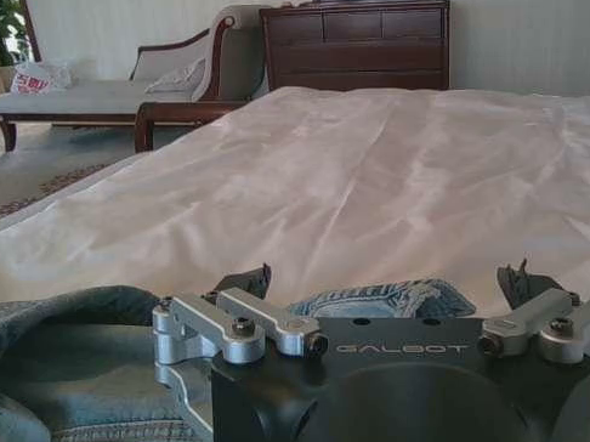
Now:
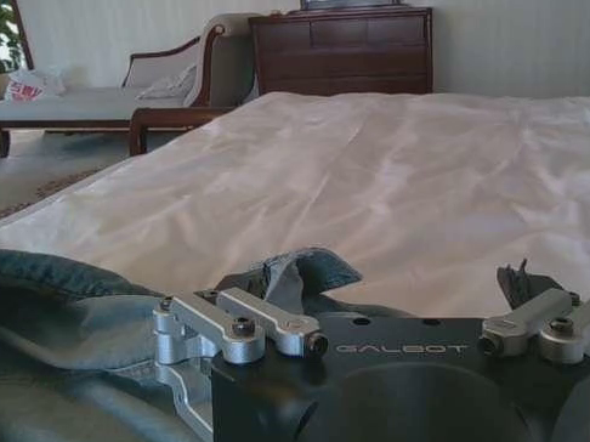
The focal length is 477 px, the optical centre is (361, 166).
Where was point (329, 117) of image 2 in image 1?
[348, 114]
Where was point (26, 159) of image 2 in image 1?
[32, 153]
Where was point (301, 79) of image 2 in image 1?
[313, 73]
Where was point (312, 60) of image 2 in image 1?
[324, 53]
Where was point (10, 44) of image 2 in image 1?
[18, 36]
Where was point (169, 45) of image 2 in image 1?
[178, 37]
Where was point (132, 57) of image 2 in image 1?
[140, 50]
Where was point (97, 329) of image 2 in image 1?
[82, 383]
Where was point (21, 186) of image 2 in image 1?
[25, 181]
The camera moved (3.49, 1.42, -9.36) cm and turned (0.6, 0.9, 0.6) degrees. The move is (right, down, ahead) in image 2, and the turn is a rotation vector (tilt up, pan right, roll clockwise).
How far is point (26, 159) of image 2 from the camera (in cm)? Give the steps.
In image 1: (32, 153)
Lens distortion: small
Without the rotation = (32, 153) rotated by (-0.6, -0.9, -0.6) degrees = (21, 161)
Disparity in x = 21 - 26 = -5 px, too small to triangulate
Estimated depth: about 326.9 cm
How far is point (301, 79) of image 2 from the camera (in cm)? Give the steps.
In image 1: (313, 73)
Lens distortion: small
Without the rotation = (313, 73) rotated by (-0.6, -0.9, -0.6) degrees = (305, 79)
Disparity in x = 305 - 301 = 4 px, too small to triangulate
Estimated depth: about 309.7 cm
